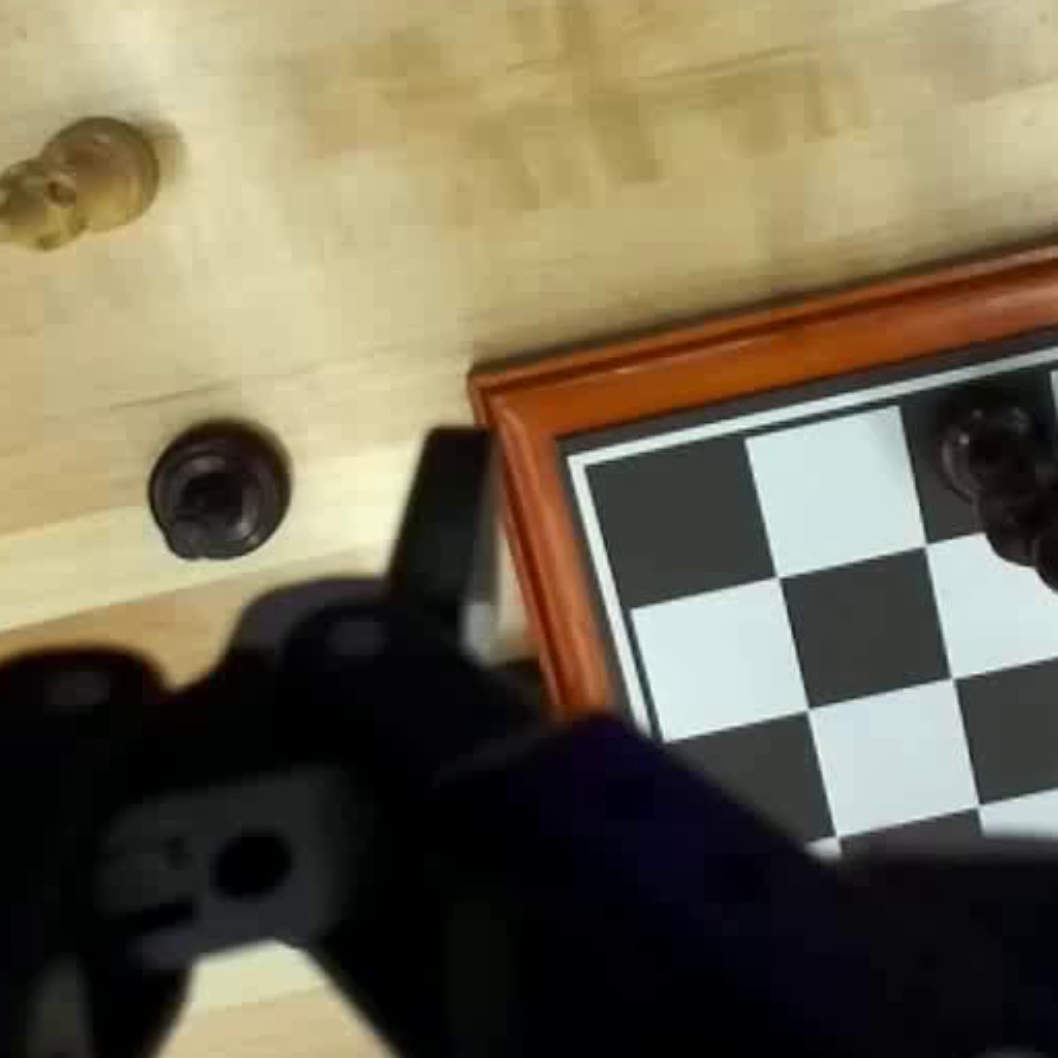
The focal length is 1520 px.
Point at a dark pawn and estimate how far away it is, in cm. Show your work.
Pixel: (220, 492)
Endpoints: (147, 489), (290, 489)
Span in pixels = 290 - 147 = 143 px
True span ≈ 3.7 cm
Distance from the camera = focal length × true span / span in pixels = 1520 × 3.7 / 143 = 39.3 cm
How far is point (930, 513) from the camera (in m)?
0.400
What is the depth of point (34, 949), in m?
0.083
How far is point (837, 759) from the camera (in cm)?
41.6
